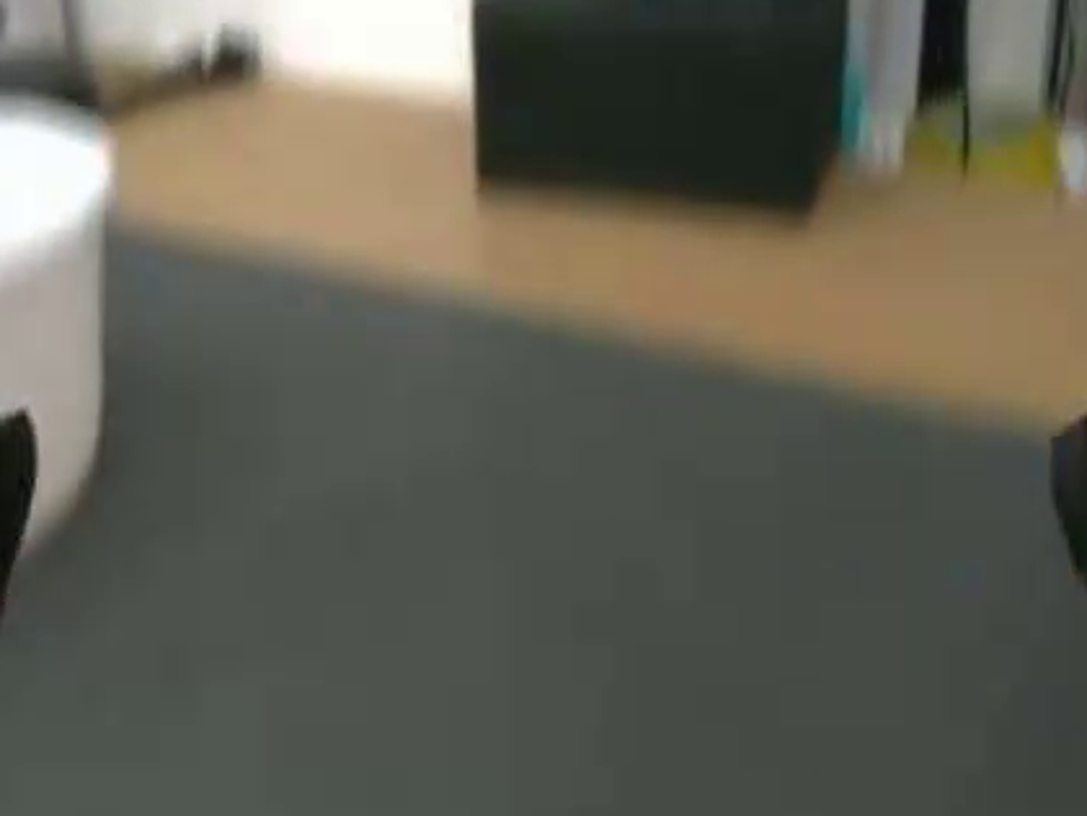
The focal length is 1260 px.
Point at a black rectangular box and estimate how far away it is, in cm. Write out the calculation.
Pixel: (644, 73)
Opposite edges: (477, 63), (840, 88)
Size in the image = √((840 − 477)² + (88 − 63)²) = 364 px
Actual size ≈ 21.0 cm
Depth = focal length × actual size ÷ size in the image = 1260 × 21.0 ÷ 364 = 72.7 cm
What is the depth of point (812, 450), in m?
0.521
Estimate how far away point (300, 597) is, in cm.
47.2
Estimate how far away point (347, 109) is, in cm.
94.7
